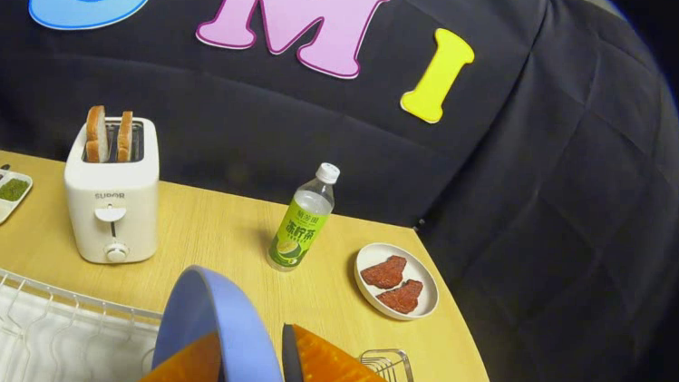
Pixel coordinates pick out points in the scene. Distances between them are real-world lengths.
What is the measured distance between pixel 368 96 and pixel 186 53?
0.404 m

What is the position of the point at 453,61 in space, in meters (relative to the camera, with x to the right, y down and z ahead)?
(0.327, -0.390, 0.681)

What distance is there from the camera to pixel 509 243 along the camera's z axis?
32.41 inches

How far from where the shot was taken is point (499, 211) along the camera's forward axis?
0.866 meters

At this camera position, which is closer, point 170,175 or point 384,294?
point 384,294

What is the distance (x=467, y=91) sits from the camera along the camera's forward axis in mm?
764

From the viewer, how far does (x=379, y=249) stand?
61.8 cm

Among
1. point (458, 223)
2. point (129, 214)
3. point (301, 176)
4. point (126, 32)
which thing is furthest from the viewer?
point (458, 223)

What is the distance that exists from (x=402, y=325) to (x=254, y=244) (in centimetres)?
32.2

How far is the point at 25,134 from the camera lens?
0.359m

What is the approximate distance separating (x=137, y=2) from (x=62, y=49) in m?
0.182

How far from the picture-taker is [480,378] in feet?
1.398

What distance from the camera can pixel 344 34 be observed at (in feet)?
1.765

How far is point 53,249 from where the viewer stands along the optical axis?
0.899 feet

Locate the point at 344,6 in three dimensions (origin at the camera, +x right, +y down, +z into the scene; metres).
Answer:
(0.039, -0.427, 0.495)

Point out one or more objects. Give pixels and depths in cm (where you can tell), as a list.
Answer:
- white wire dish rack [13, 333]
- white toaster [111, 201]: 26.2 cm
- clear bottle [303, 220]
- wooden table [221, 233]: 48.4 cm
- wire basket [389, 367]
- blue plate [253, 378]

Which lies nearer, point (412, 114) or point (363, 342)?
point (363, 342)

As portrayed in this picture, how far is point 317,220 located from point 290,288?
14.1 centimetres
